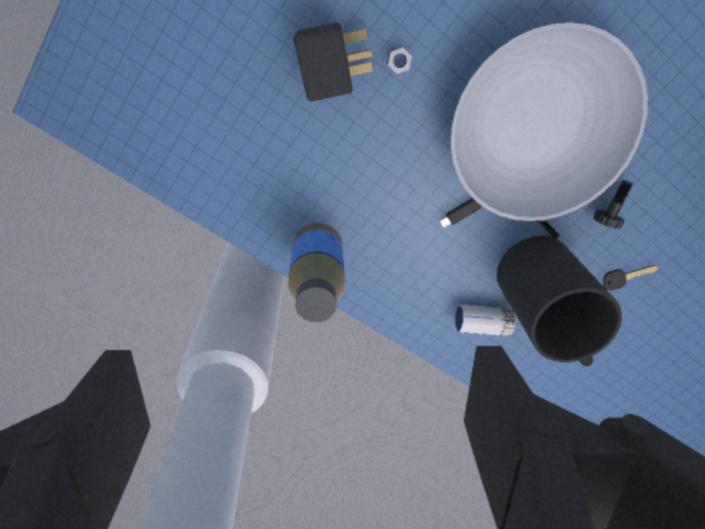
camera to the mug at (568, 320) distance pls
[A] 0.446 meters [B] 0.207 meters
A
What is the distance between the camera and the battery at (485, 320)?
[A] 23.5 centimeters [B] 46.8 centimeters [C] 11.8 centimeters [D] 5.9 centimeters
B
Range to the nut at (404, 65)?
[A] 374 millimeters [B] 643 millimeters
A
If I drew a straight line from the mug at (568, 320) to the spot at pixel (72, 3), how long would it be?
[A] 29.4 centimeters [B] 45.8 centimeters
B
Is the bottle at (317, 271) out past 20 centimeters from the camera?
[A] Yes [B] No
A
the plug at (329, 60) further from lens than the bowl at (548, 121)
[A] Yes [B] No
B
